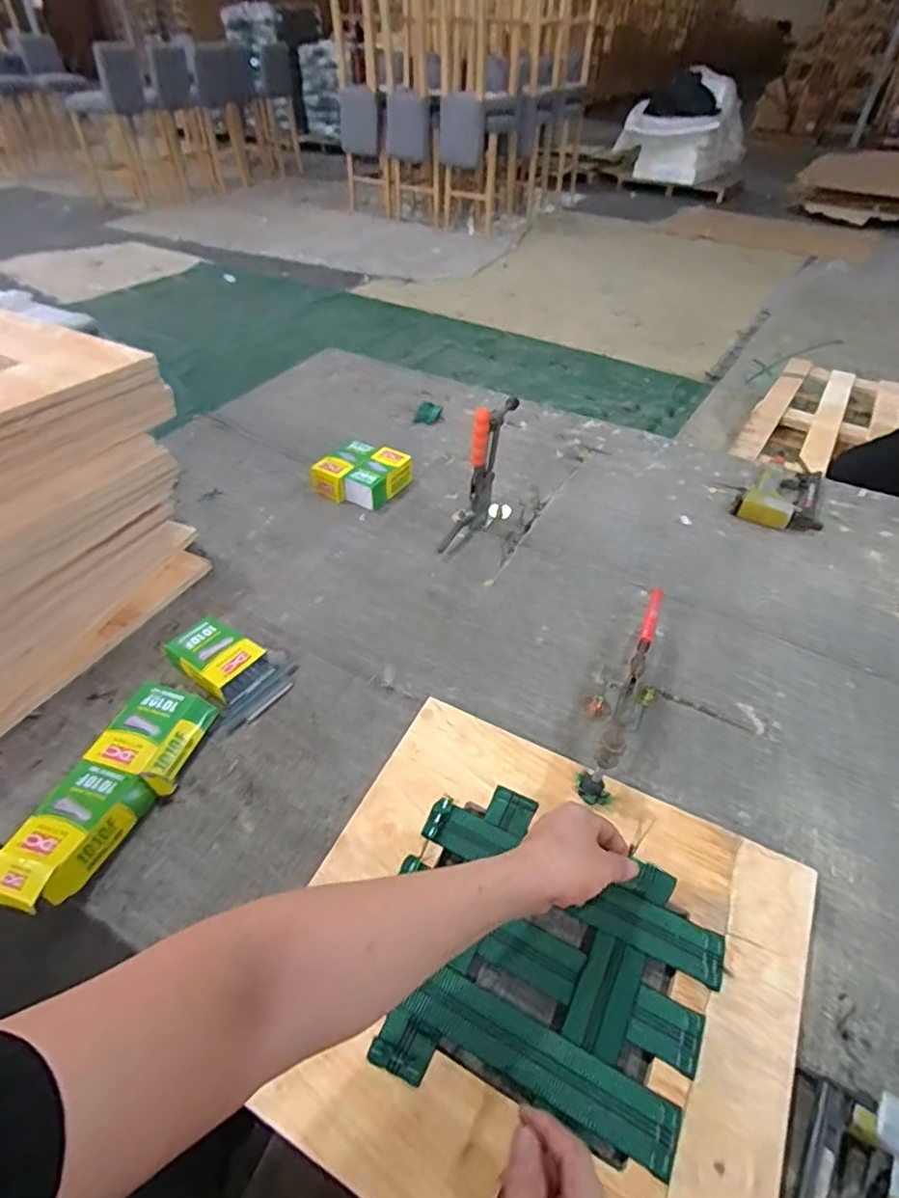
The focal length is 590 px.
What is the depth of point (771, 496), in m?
1.054
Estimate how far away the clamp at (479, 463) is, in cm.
94.1
